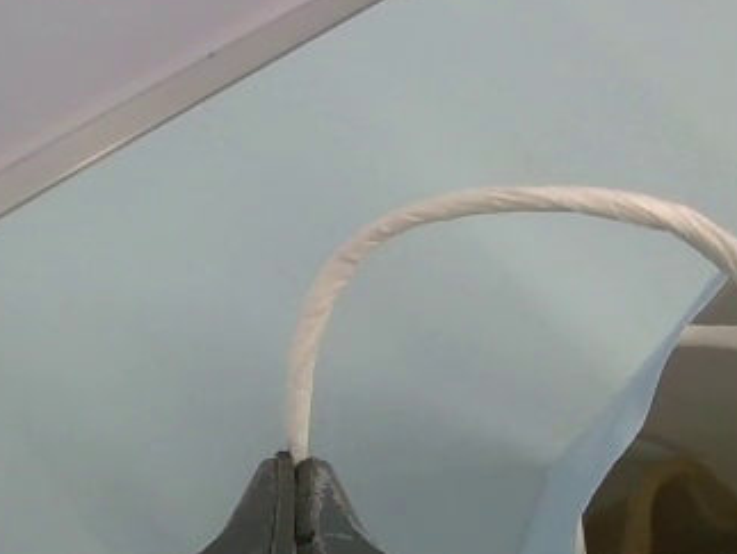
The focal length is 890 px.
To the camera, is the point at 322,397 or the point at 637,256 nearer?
the point at 322,397

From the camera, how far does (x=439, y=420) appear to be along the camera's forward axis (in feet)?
1.402

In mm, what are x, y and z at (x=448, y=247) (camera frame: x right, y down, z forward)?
(41, -15, 476)

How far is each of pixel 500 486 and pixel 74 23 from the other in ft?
0.972

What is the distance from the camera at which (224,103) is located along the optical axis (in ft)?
1.627

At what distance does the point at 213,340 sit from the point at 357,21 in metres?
0.223

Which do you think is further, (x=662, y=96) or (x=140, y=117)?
(x=662, y=96)

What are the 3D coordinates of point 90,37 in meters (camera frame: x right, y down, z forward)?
(-0.136, -0.116, 0.440)

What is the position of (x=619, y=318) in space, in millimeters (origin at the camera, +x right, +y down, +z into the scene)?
(130, 22, 473)

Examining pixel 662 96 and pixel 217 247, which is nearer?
pixel 217 247

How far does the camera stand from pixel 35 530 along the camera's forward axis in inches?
14.50

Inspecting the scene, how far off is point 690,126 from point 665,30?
0.237 feet

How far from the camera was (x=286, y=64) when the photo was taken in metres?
0.517

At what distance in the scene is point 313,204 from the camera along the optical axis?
47.4 centimetres

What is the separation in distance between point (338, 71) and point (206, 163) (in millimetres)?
99

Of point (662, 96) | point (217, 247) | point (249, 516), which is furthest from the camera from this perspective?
point (662, 96)

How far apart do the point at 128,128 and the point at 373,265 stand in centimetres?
15.1

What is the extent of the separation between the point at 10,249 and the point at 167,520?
6.22 inches

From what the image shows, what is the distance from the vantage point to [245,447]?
0.404 m

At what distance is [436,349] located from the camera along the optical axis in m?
0.445

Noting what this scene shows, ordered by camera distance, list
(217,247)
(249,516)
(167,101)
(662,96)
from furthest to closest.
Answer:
(662,96)
(167,101)
(217,247)
(249,516)

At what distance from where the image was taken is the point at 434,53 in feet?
1.768

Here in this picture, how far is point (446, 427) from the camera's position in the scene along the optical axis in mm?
426
